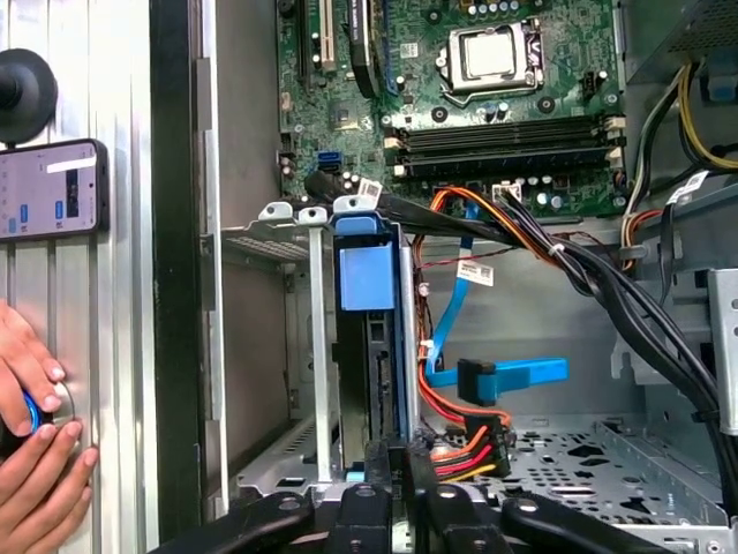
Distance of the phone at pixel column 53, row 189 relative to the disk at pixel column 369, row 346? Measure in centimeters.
33.5
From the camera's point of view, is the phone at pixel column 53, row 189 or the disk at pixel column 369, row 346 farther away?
phone
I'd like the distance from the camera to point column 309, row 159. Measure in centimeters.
34.1
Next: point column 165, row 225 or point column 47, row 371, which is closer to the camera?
point column 165, row 225
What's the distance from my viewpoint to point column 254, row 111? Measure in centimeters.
29.6
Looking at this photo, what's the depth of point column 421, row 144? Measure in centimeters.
32.1
